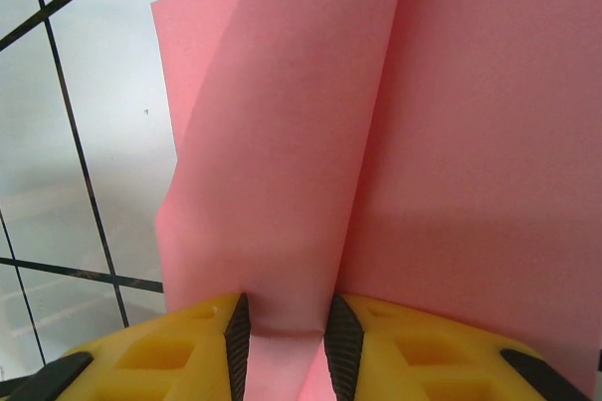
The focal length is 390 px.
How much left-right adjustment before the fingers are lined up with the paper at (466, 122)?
1.0 inches right
